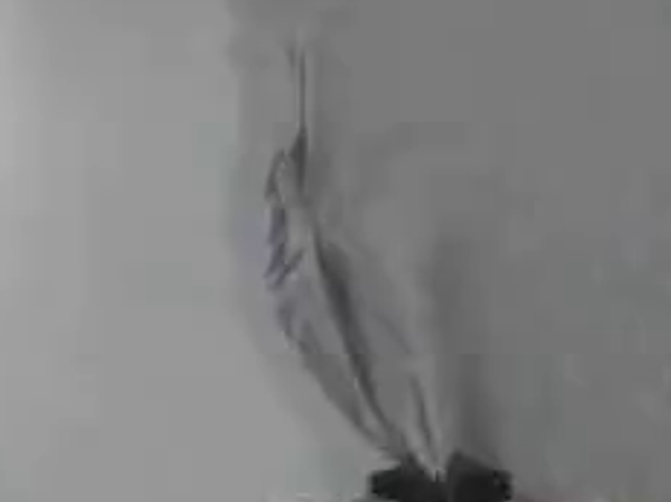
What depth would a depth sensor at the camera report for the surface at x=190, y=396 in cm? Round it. 25
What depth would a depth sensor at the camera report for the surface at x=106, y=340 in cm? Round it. 26
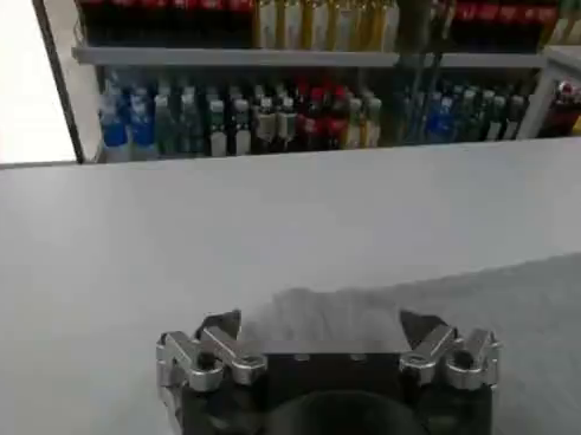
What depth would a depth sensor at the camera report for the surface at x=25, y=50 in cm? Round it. 146
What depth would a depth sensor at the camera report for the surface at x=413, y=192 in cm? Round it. 36
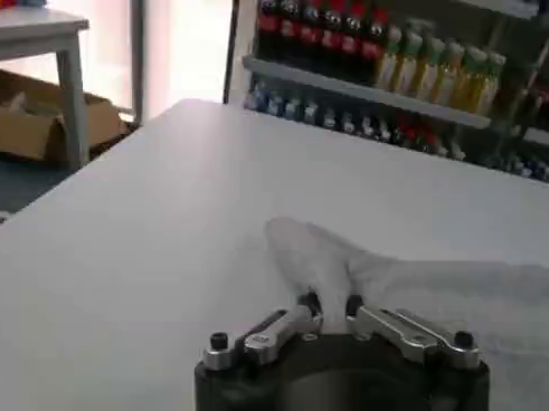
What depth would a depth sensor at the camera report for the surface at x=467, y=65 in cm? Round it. 119
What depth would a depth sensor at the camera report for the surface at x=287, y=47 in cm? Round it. 126
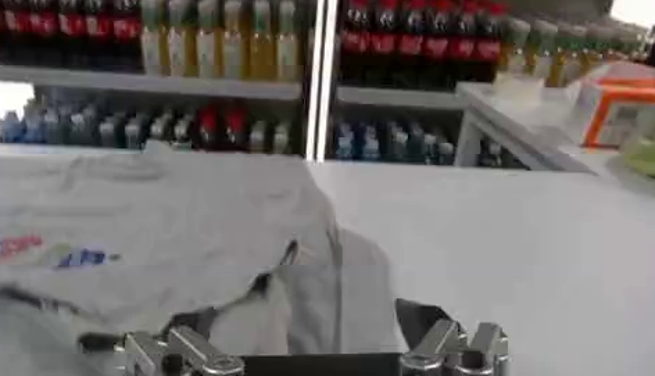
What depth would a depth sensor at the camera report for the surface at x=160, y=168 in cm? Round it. 48
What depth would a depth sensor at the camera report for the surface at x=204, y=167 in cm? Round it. 50
